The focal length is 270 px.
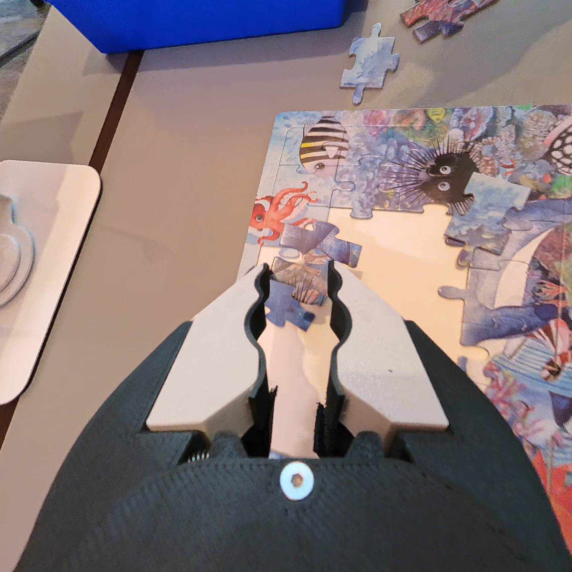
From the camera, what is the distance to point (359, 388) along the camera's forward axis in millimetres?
68

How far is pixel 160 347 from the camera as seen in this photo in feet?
0.28

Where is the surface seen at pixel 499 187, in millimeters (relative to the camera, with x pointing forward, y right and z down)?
(166, 136, -62)

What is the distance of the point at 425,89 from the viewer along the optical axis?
20.0cm

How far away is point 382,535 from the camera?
41 mm

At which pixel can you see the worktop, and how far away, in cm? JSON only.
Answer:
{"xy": [186, 146], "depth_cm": 25.3}

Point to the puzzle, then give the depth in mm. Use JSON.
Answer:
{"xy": [395, 153], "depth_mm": 194}

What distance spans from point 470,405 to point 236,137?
251 mm

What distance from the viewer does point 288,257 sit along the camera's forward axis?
0.523 feet

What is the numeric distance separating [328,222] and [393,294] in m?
0.07

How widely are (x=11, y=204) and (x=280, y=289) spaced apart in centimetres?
30.0

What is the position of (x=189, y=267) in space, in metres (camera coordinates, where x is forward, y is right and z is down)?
(0.222, -0.076, -0.015)

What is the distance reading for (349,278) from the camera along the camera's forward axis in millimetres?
115

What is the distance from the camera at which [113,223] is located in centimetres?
25.5

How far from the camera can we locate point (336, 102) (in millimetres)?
220

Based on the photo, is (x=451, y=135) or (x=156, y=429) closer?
(x=156, y=429)

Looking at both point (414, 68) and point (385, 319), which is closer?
point (385, 319)

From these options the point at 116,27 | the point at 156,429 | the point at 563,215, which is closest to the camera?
the point at 156,429

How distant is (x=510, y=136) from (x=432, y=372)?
0.19 meters
